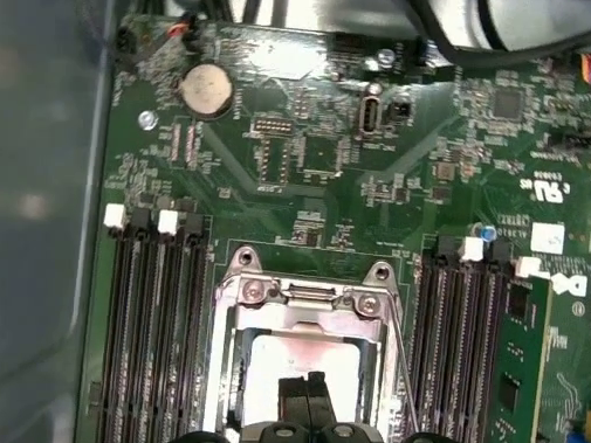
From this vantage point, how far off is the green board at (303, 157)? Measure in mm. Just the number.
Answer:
190
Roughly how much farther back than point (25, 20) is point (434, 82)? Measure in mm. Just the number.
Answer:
64
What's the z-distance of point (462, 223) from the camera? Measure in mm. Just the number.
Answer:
193
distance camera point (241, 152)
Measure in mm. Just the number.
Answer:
190
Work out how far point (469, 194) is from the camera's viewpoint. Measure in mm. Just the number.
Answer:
193
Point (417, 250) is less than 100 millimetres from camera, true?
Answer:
No
